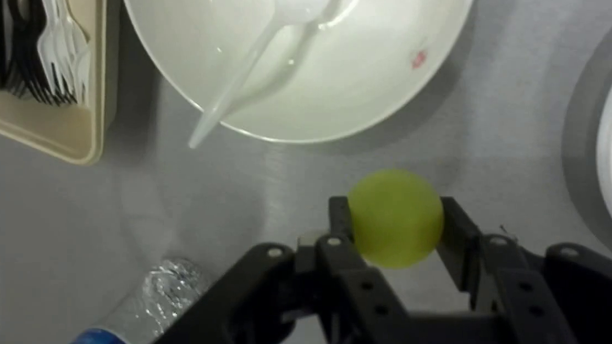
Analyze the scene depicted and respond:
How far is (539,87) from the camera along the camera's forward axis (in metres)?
0.239

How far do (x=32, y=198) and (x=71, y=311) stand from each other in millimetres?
155

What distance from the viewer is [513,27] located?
0.231 metres

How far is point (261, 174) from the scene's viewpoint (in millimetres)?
327

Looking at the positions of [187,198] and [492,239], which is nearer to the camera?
[492,239]

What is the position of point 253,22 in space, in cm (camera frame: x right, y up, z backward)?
(-3.2, 9.2, -24.9)

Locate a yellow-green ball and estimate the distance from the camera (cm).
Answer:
(387,229), 14.9 cm

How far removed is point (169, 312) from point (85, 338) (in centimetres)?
6.4

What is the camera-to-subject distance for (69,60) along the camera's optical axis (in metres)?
0.311

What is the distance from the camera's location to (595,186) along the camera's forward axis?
0.251 metres

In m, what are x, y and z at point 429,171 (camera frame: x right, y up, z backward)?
(0.087, 0.001, -0.282)

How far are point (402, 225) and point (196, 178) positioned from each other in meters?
0.240

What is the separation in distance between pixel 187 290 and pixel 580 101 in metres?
0.336

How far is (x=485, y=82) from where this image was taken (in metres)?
0.247

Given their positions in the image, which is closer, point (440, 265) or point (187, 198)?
point (440, 265)

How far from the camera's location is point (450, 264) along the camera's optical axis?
5.90 inches

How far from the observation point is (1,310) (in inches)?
21.42

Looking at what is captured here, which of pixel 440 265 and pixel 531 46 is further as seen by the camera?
pixel 440 265
